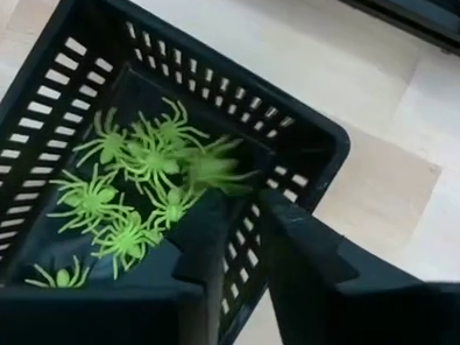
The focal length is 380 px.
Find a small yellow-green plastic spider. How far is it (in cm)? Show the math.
Position in the image: (87, 196)
Endpoints: (72, 175), (97, 225)
Span in pixels = √((97 − 72)² + (225 − 175)²) = 56 px
True span ≈ 2.6 cm
Distance = focal length × true span / span in pixels = 380 × 2.6 / 56 = 17.6 cm
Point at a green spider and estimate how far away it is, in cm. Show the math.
Position in the image: (107, 143)
Endpoints: (94, 115), (105, 163)
Span in pixels = √((105 − 94)² + (163 − 115)²) = 49 px
True span ≈ 2.3 cm
Distance = focal length × true span / span in pixels = 380 × 2.3 / 49 = 17.8 cm
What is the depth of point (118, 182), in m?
0.176
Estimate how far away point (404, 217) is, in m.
0.182
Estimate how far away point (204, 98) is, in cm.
17.2
